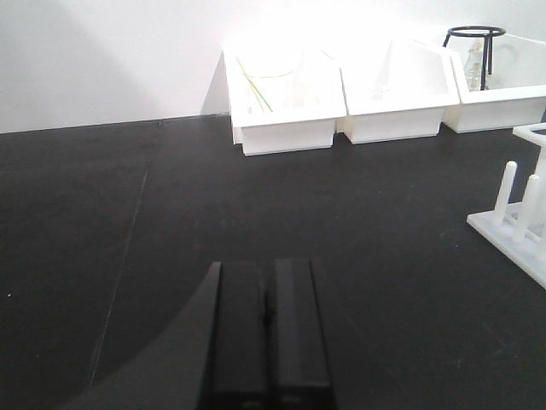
Prompt: Which is closest to the camera between the surface at (524, 56) and the black bench at (129, 255)?
Response: the black bench at (129, 255)

Prompt: Please compare the surface at (284, 174) and the rack at (512, 226) and say which is nearer to the camera.
Response: the rack at (512, 226)

Prompt: What's the depth to the surface at (272, 80)? In centimeters, please.
Response: 76.2 centimetres

Prompt: What's nearer the camera in this picture, the surface at (529, 23) or the surface at (220, 158)?
Response: the surface at (220, 158)

Prompt: Give me the range from the camera to the surface at (308, 253). In centimeters, please.
Response: 40.0 centimetres

Prompt: Range to the surface at (49, 172)? In centimeters, please.
Response: 59.7 centimetres

Prompt: How far is the black bench at (129, 255) away from the surface at (524, 56)? In centimeters, please.
Response: 64.9 centimetres

